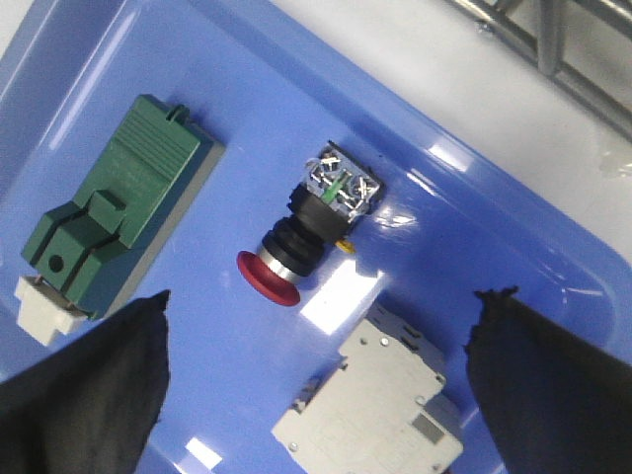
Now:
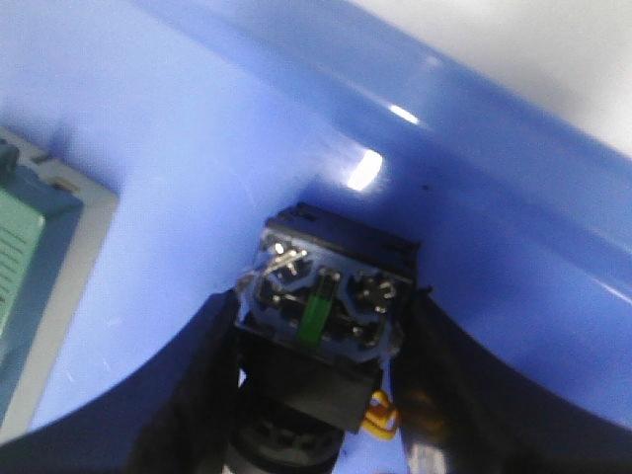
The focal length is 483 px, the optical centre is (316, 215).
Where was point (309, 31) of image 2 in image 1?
[339, 74]
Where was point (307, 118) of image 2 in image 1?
[331, 117]
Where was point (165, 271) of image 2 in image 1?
[241, 190]
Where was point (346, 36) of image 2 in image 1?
[354, 78]
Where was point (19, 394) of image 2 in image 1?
[143, 250]
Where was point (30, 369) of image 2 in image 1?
[154, 235]
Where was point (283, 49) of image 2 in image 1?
[326, 82]
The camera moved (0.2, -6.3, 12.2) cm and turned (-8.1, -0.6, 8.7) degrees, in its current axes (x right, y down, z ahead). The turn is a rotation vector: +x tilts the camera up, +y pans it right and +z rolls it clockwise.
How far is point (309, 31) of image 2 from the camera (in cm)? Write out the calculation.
Match in image 1: (339, 74)
Lens distortion: small
Without the rotation = (339, 74) rotated by (8.1, 0.6, -8.7) degrees = (317, -6)
Disparity in y = -6 - 31 = -37 px
Pixels from centre = -6 - 215 = -221 px
Depth = (focal length * move down - pixels from centre * move ahead) / disparity = (483 * (-6.3) - (-221) * 12.2) / (-37) = (-3042.9 - (-2696.2)) / (-37) = -346.7 / (-37) = 9.4 cm
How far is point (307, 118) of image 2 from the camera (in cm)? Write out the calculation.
Match in image 1: (331, 117)
Lens distortion: small
Without the rotation = (331, 117) rotated by (8.1, 0.6, -8.7) degrees = (316, 42)
Disparity in y = 42 - 118 = -76 px
Pixels from centre = 42 - 215 = -173 px
Depth = (focal length * move down - pixels from centre * move ahead) / disparity = (483 * (-6.3) - (-173) * 12.2) / (-76) = (-3042.9 - (-2110.6)) / (-76) = -932.3 / (-76) = 12.3 cm
